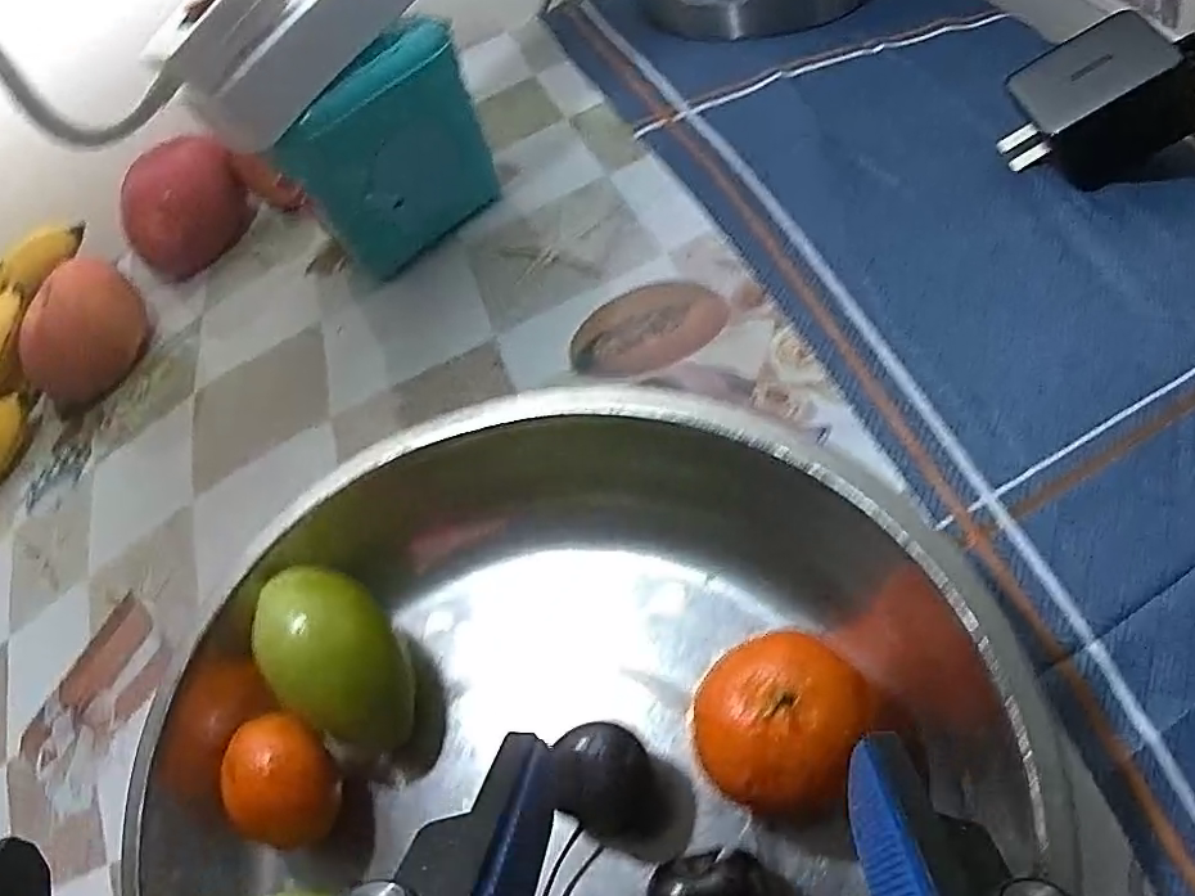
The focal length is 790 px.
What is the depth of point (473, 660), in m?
0.21
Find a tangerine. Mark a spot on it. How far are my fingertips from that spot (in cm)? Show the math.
Where the fingertips would meet: pixel (701, 768), depth ≈ 12.9 cm
Tangerine: pixel (780, 714), depth ≈ 15.4 cm
Forward = object depth - fingertip depth = 15.4 - 12.9 = 2.5 cm
Right of the fingertips ≈ 1.6 cm
Down from the fingertips ≈ -0.4 cm
Total distance = √(forward² + right² + down²) = √(2.5² + 1.6² + (-0.4)²) = 3.0 cm
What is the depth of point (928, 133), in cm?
27.8
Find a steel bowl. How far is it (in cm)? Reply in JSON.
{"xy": [567, 557], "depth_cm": 21.5}
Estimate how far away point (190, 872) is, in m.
0.17
